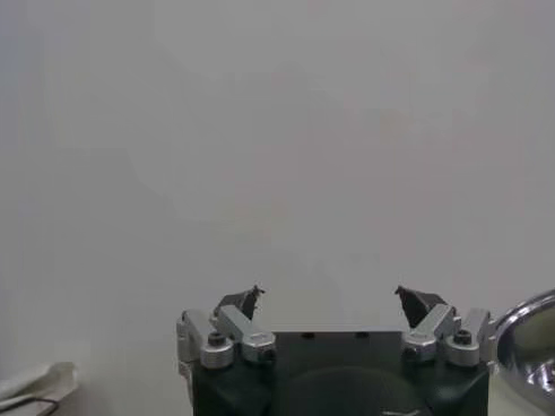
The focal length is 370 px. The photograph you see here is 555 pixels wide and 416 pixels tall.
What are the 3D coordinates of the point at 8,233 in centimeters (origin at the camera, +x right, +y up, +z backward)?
(-48.4, -4.6, -71.0)

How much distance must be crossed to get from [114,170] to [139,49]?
0.696 ft

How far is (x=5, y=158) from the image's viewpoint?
70.3 cm

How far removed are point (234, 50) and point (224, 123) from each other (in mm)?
124

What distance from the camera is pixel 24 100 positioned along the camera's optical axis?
0.692 m

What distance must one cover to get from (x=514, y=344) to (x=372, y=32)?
505mm

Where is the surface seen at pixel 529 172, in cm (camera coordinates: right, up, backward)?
(41.8, 5.9, -58.0)

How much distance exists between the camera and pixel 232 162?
64.5 cm

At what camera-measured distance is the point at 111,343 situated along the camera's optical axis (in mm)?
689

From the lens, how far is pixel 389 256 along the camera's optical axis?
61.6 cm

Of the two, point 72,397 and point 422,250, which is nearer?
point 422,250

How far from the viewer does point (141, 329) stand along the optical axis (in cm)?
68.0

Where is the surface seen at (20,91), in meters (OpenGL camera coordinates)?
(-0.450, 0.206, -0.691)

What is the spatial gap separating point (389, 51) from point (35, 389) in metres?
0.800

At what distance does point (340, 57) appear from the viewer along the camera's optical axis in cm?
61.4

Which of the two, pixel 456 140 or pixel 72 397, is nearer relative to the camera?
pixel 456 140

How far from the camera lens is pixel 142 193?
66.9cm

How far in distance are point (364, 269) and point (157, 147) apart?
0.413m

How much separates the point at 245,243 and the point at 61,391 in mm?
387

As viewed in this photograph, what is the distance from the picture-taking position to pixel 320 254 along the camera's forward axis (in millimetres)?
632

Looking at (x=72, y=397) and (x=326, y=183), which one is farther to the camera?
(x=72, y=397)
